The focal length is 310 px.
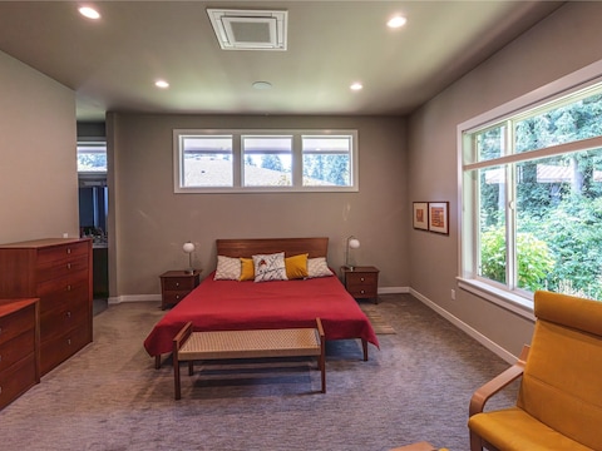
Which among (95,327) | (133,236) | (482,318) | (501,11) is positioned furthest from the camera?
(133,236)

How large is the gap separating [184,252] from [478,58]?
4.66m

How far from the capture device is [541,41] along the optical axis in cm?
247

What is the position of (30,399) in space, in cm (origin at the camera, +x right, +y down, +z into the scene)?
(-213, 137, 241)

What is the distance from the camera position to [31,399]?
2.41 metres

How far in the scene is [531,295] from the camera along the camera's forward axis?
2.81 m

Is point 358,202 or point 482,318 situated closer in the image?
point 482,318

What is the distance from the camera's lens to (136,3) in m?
2.25

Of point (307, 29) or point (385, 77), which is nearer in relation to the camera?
point (307, 29)

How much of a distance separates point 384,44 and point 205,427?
344 cm

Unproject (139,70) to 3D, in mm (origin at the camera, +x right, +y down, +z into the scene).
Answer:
(-1749, -1680, 3323)

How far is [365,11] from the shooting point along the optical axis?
7.75 ft

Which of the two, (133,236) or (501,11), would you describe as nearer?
(501,11)

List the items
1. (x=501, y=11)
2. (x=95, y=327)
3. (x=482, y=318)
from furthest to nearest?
(x=95, y=327) > (x=482, y=318) > (x=501, y=11)

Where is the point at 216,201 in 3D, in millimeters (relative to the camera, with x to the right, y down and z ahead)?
(-1387, -400, 5015)

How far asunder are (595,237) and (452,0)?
2017 millimetres

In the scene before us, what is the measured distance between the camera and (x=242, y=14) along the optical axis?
7.75 feet

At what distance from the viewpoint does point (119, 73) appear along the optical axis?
3386mm

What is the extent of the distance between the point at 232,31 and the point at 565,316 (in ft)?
10.2

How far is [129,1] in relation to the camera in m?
2.23

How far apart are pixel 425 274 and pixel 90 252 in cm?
439

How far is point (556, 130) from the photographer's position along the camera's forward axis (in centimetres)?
250

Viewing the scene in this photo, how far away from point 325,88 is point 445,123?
5.29 feet
